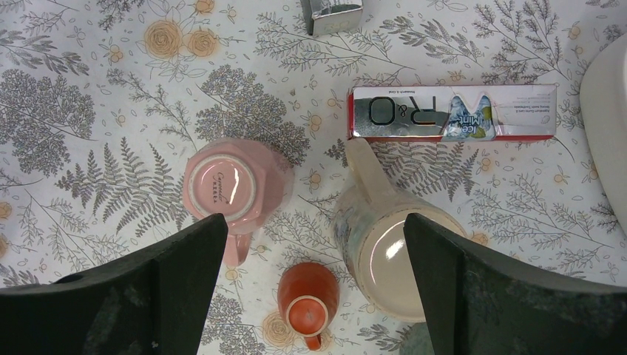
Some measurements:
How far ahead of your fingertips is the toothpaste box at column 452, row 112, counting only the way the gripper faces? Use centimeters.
15.1 centimeters

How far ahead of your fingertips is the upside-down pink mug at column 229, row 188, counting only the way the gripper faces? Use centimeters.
5.8 centimeters

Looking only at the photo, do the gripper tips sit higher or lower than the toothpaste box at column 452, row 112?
lower

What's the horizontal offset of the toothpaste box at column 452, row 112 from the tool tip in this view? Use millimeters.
124 millimeters to the right

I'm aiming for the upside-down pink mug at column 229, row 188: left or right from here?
left

